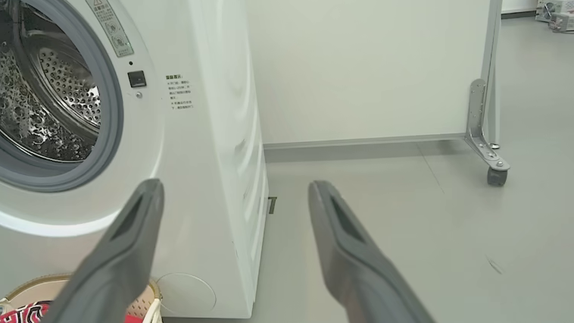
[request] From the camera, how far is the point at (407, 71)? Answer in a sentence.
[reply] The scene depth at the point at (407, 71) is 99.1 cm.
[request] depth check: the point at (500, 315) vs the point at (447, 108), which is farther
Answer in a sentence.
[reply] Of the point at (500, 315) and the point at (447, 108), the one farther from the camera is the point at (447, 108).
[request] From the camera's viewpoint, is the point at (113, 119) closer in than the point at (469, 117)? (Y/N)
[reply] Y
